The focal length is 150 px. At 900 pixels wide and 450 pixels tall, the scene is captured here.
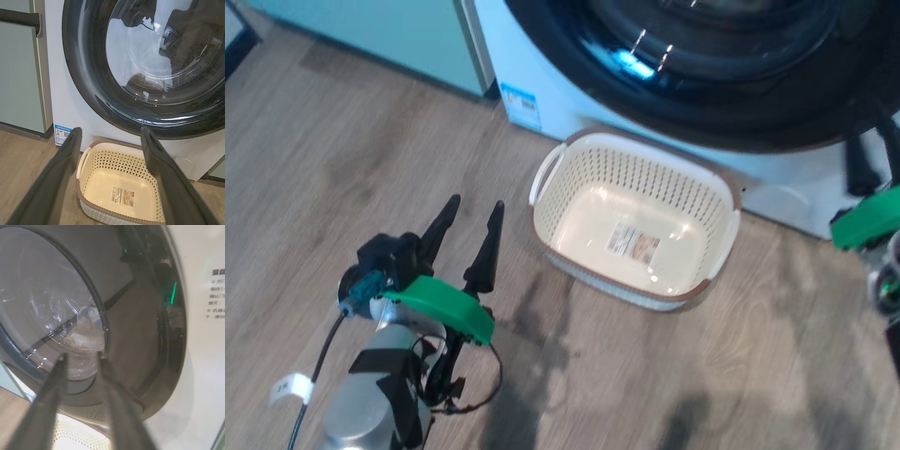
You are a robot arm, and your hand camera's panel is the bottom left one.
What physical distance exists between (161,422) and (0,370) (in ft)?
1.974

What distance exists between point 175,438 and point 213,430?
0.077 m

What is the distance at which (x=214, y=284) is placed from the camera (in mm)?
142

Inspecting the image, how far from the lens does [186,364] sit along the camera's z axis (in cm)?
19.8

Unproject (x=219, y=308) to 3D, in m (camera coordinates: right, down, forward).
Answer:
(0.093, -0.026, 0.151)

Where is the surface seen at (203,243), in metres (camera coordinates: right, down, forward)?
(0.070, -0.073, 0.129)

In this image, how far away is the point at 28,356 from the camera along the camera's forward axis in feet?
1.232

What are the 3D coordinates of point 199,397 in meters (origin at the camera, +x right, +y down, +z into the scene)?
(0.111, 0.078, 0.219)

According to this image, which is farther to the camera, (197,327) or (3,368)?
(3,368)

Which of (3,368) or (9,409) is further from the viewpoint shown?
(9,409)

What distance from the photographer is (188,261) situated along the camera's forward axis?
140 mm

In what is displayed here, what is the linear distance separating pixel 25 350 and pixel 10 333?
2.33 inches

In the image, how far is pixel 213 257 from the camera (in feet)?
0.433

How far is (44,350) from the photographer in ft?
1.196

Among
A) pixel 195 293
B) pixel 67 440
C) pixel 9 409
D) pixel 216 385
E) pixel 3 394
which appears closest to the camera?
pixel 195 293

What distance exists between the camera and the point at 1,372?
0.561m

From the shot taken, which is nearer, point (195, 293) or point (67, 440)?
point (195, 293)

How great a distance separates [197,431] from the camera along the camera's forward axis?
25.9 cm

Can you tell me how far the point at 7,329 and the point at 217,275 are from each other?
408mm

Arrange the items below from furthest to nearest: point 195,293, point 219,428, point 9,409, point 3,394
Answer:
1. point 3,394
2. point 9,409
3. point 219,428
4. point 195,293

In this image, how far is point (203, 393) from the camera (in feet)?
0.694

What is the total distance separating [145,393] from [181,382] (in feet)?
0.155

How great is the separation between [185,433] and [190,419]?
0.143ft
